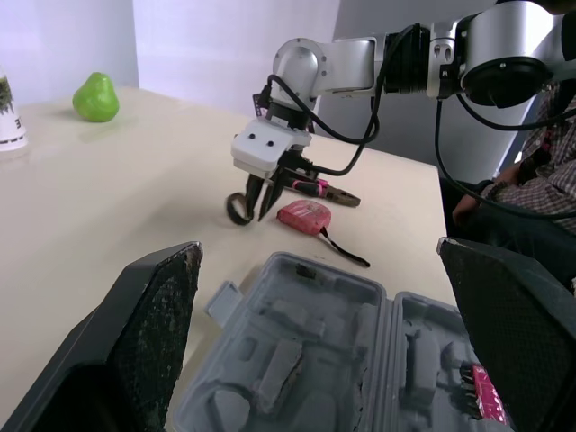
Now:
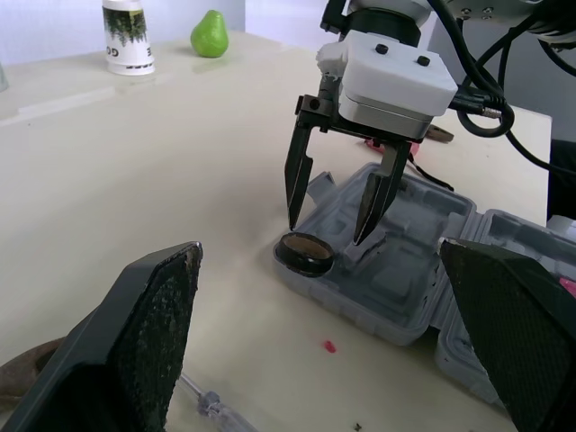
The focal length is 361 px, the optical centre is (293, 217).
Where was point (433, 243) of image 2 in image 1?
[351, 345]
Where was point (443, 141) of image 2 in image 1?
[351, 206]
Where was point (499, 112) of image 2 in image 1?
moved
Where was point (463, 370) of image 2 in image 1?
out of view
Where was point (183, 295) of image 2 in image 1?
on the gripper
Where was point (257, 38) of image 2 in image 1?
[152, 94]
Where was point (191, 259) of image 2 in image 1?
on the gripper
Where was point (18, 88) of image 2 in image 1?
out of view
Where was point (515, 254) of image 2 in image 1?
on the gripper
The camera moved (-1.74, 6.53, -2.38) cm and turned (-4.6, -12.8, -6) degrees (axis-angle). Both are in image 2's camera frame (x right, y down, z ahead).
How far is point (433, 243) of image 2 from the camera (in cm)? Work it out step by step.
In image 1: (351, 345)
Lens distortion: small
Without the rotation = (351, 345) rotated by (4.6, 12.8, 6) degrees = (422, 329)
Disparity in y = 329 - 243 = 86 px
Pixels from centre = 329 - 217 = 112 px
Depth = (focal length * move down - pixels from centre * move ahead) / disparity = (361 * 6.53 - 112 * (-2.38)) / 86 = (2357.33 - (-266.56)) / 86 = 2623.89 / 86 = 30.5 cm
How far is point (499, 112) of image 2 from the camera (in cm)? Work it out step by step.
In image 1: it moved, so can't triangulate
Estimated depth: about 17.7 cm
